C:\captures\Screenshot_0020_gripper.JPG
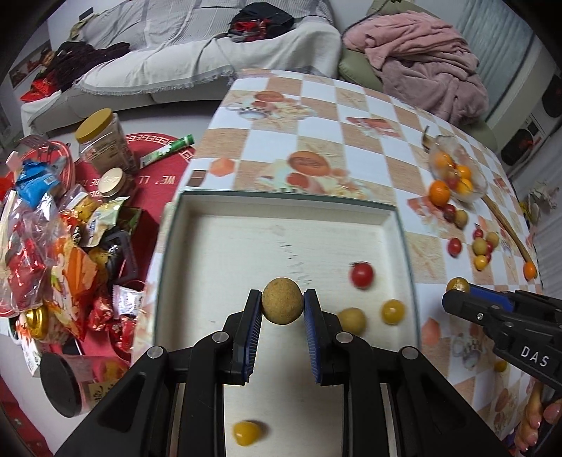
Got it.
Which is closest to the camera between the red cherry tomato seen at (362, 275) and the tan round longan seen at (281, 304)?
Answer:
The tan round longan.
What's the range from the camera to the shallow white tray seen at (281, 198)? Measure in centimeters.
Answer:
Approx. 18.8 centimeters.
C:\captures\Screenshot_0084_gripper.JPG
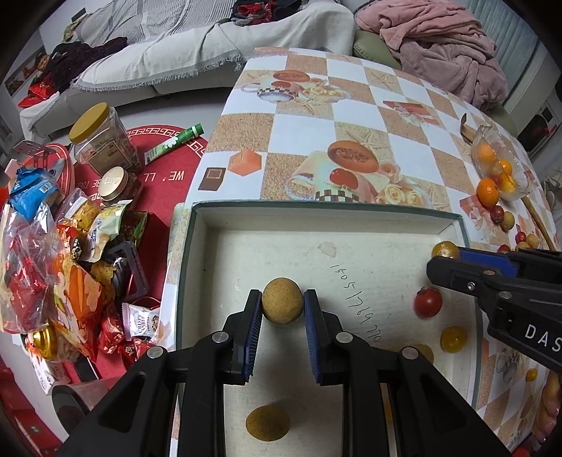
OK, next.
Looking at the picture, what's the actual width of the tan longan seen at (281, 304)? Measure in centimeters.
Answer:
Approx. 2.2 centimeters.
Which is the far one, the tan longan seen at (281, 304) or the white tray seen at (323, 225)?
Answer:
The white tray.
